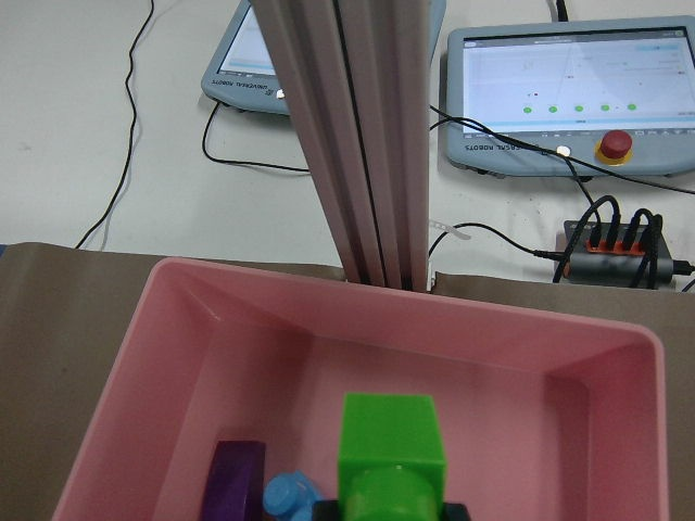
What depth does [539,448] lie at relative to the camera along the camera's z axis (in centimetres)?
35.6

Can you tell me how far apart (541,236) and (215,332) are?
0.36 metres

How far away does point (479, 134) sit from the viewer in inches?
22.69

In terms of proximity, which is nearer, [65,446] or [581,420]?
[581,420]

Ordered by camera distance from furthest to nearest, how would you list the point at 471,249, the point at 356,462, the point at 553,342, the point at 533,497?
the point at 471,249 > the point at 533,497 > the point at 553,342 > the point at 356,462

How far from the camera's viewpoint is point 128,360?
0.33 m

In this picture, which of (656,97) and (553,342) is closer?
(553,342)

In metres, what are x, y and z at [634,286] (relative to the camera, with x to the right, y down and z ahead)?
(0.254, 0.024, 0.445)

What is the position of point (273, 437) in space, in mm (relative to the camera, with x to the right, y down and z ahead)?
(-58, 138, 385)

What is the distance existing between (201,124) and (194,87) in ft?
0.24

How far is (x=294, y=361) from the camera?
40.9 cm

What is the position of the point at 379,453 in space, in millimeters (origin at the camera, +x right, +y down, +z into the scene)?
(9, 54, 141)

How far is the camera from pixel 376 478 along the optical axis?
5.32 inches

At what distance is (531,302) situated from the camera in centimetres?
40.5

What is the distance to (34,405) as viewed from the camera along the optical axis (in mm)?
429

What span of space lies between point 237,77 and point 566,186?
0.44 meters

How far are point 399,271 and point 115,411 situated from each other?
211mm

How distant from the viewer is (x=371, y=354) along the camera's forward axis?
403mm

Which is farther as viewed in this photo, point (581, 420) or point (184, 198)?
point (184, 198)

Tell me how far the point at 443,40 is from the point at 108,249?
518mm

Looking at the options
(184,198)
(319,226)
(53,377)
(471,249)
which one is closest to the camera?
(53,377)

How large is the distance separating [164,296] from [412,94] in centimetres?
24.0

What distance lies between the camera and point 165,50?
76.8cm
